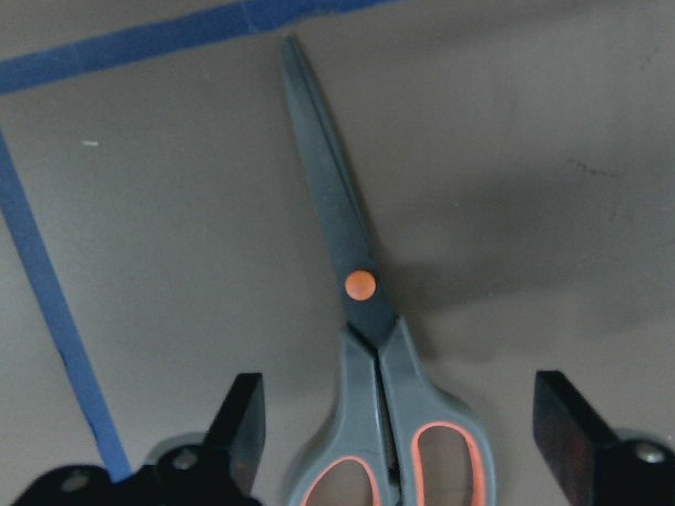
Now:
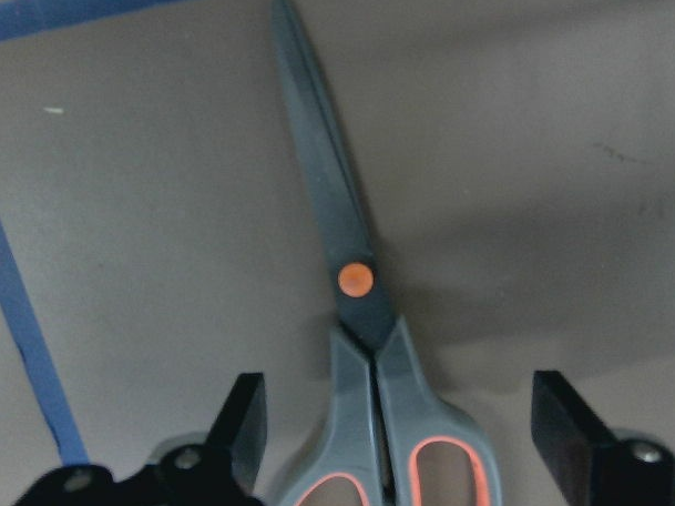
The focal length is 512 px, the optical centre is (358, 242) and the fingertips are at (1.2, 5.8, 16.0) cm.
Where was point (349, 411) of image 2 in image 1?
[357, 400]
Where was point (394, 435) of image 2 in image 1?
[397, 422]
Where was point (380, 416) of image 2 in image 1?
[385, 404]
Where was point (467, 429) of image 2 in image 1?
[463, 415]
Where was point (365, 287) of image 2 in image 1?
[368, 292]
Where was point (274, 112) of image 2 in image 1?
[285, 140]
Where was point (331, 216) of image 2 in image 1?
[337, 230]
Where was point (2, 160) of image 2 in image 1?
[46, 187]
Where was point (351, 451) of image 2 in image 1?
[360, 436]
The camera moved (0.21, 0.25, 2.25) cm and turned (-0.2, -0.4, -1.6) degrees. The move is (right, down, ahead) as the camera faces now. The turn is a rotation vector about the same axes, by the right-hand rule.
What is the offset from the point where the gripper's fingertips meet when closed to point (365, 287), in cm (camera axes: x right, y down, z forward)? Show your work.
Match in image 1: (368, 292)
Lens distortion: small
Without the rotation = (368, 292) rotated by (0.2, 0.4, 1.6) degrees = (370, 291)
Shift in x = 370 - 365 = 5 px, too small to triangulate
Estimated depth ≈ 16.0 cm
Right of the camera = (x - centre x) * depth / focal length = (365 - 358) * 16.0 / 512 = 0.2 cm
Down from the camera = (y - centre y) * depth / focal length = (287 - 242) * 16.0 / 512 = 1.4 cm
Offset = (right, down, depth) - fingertips = (0.2, 1.4, 16.0) - (1.2, 5.8, 16.0) = (-1.0, -4.4, 0.0) cm
If I closed now, would that point be between the fingertips? no
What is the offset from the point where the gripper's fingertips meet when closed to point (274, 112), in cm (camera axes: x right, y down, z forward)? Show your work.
Match in image 1: (285, 140)
Lens distortion: small
Without the rotation = (285, 140) rotated by (0.2, 0.4, 1.6) degrees = (291, 136)
Shift in y = 136 - 112 = 24 px
Pixels from centre = 136 - 242 = -106 px
Depth = (focal length * move down - pixels from centre * move ahead) / shift = (512 * 0.25 - (-106) * 2.25) / 24 = (128 - (-238.5)) / 24 = 366.5 / 24 = 15.3 cm
Right of the camera = (x - centre x) * depth / focal length = (274 - 358) * 15.3 / 512 = -2.5 cm
Down from the camera = (y - centre y) * depth / focal length = (112 - 242) * 15.3 / 512 = -3.9 cm
Offset = (right, down, depth) - fingertips = (-2.5, -3.9, 15.3) - (1.2, 5.8, 16.0) = (-3.7, -9.7, -0.7) cm
If I closed now, would that point be between the fingertips? no
